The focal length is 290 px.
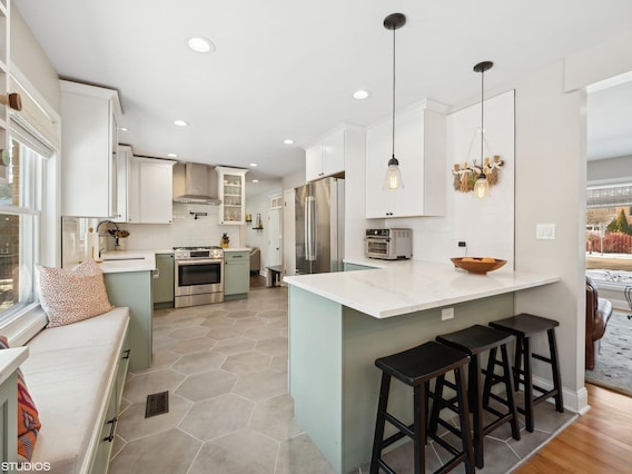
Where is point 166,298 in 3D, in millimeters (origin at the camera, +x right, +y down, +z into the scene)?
(-2359, 974, 4589)

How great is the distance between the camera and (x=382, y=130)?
330 cm

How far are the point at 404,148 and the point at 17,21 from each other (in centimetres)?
300

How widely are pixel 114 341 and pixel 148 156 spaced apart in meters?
4.01

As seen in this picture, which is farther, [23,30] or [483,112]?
[483,112]

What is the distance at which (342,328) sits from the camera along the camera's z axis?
4.79ft

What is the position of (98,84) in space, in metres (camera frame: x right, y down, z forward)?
(-1.85, -1.30, 2.47)

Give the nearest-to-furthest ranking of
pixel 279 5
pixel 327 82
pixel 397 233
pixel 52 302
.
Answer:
pixel 279 5, pixel 52 302, pixel 327 82, pixel 397 233

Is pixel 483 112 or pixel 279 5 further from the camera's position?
pixel 483 112

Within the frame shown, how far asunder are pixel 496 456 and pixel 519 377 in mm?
675

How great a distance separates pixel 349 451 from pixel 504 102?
9.32 feet

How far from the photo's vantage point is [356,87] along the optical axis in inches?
100

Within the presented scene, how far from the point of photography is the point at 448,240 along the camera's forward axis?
296 cm

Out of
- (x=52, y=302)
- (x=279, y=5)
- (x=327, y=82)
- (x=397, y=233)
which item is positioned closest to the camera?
(x=279, y=5)

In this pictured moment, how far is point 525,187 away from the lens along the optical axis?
7.65ft

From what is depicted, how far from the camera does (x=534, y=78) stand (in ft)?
7.45

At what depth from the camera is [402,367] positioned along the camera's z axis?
4.40 ft

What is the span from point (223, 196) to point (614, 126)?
18.8 feet

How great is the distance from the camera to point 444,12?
65.5 inches

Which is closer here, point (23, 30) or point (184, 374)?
point (23, 30)

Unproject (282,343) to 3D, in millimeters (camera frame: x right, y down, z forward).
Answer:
(-374, 1177, 3217)

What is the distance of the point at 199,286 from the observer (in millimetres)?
4786

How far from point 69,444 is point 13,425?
0.33 m
